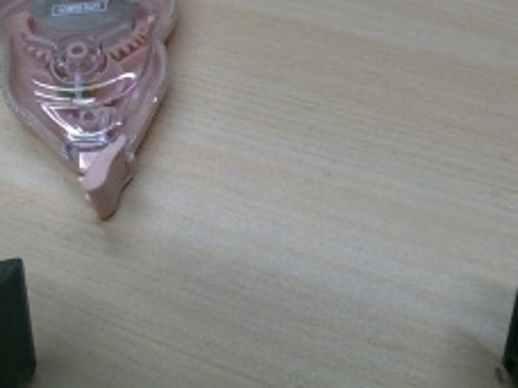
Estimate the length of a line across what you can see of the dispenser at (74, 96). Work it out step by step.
Actual span ~ 3.7 cm
Opposite edges: (5, 96), (162, 96)
Apparent span = 162 - 5 = 157 px
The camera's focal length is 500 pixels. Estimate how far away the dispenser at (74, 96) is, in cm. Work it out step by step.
Distance from the camera = focal length * actual span / apparent span = 500 * 3.7 / 157 = 11.8 cm
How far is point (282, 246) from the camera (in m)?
0.112
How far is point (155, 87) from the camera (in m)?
0.121
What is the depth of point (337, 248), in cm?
11.2
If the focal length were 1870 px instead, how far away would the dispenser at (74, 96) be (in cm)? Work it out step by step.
Distance from the camera = focal length * actual span / apparent span = 1870 * 3.7 / 157 = 44.1 cm
